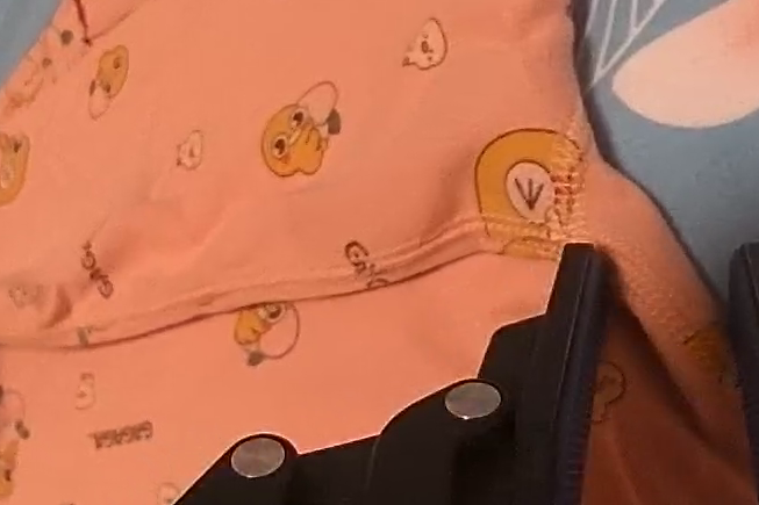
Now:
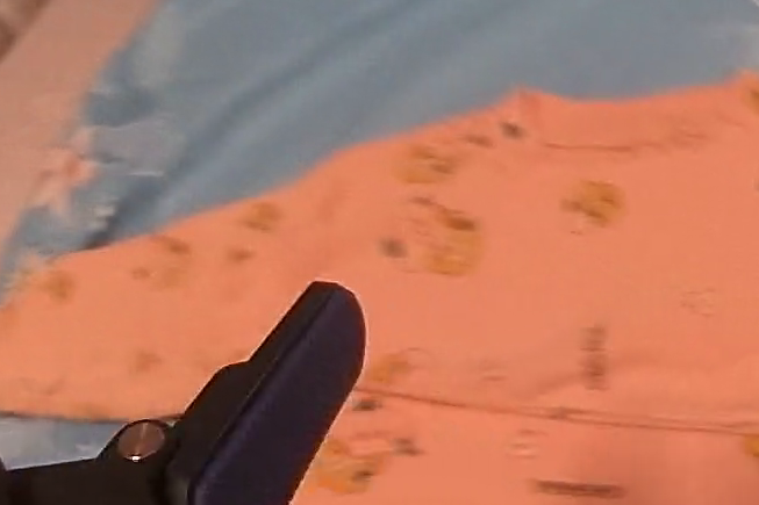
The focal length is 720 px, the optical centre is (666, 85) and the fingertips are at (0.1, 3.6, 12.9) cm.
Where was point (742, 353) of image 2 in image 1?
[220, 202]
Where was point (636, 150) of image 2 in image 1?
out of view
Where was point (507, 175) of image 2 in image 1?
[56, 83]
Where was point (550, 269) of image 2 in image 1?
[72, 167]
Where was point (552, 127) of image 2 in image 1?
[92, 13]
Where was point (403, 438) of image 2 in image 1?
[18, 419]
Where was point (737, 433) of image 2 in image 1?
[223, 313]
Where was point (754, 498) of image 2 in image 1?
[246, 403]
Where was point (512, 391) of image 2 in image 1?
[38, 320]
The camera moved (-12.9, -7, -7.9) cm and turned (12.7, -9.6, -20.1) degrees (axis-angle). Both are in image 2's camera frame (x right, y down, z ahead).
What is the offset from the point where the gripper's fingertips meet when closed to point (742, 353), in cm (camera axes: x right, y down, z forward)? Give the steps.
Match in image 1: (220, 202)
Lens distortion: too large to triangulate
Depth by eye ≈ 25.4 cm
Right of the camera ≈ 2.8 cm
Down from the camera ≈ 10.0 cm
Offset = (right, down, depth) - fingertips = (2.8, 10.0, 25.4) - (0.1, 3.6, 12.9) = (2.7, 6.4, 12.5) cm
Is that point where the fingertips would close? no
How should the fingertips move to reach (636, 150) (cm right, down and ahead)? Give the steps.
Match in image 1: out of view, so can't triangulate
Depth by eye ≈ 33.7 cm
Right of the camera = (x - centre x) × depth / focal length = (636 - 666) × 33.7 / 720 = -1.4 cm
Down from the camera = (y - centre y) × depth / focal length = (150 - 85) × 33.7 / 720 = 3.0 cm
Offset = (right, down, depth) - fingertips = (-1.4, 3.0, 33.7) - (0.1, 3.6, 12.9) = (-1.5, -0.6, 20.8) cm
Is that point where the fingertips would close? no
